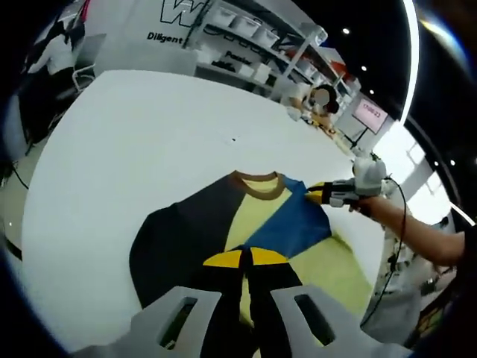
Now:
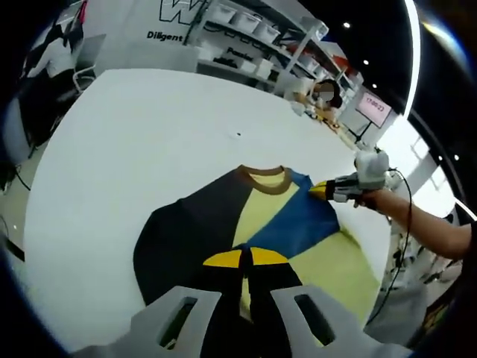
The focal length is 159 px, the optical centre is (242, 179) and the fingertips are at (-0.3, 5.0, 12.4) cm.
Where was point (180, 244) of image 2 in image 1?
[175, 247]
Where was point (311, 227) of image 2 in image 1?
[304, 231]
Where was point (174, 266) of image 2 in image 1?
[169, 268]
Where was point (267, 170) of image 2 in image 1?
[261, 176]
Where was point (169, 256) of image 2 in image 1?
[164, 259]
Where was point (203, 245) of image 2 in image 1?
[197, 248]
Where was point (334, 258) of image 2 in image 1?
[326, 262]
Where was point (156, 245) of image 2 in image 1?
[151, 248]
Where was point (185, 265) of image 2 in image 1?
[180, 268]
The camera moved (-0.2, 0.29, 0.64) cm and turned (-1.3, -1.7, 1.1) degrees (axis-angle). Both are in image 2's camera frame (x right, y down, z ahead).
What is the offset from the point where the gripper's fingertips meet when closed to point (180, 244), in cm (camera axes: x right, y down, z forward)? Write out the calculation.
Match in image 1: (175, 247)
Lens distortion: too large to triangulate
Depth ≈ 16.3 cm
Right of the camera ≈ -7.1 cm
Down from the camera ≈ 7.6 cm
From the fingertips = (right, down, depth) - fingertips = (-7.1, 7.6, 16.3) - (-0.3, 5.0, 12.4) = (-6.8, 2.6, 3.9) cm
Between the fingers? no
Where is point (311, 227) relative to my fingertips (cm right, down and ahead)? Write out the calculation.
Match in image 1: (304, 231)
Lens distortion: small
Corrected for the turn = (304, 231) rotated by (1.3, 1.7, -1.1) degrees = (310, 226)
Parallax in x = 310 - 311 = -1 px, too small to triangulate
Depth ≈ 27.3 cm
Right of the camera ≈ 13.2 cm
Down from the camera ≈ 9.3 cm
From the fingertips = (right, down, depth) - fingertips = (13.2, 9.3, 27.3) - (-0.3, 5.0, 12.4) = (13.5, 4.3, 14.9) cm
Between the fingers? no
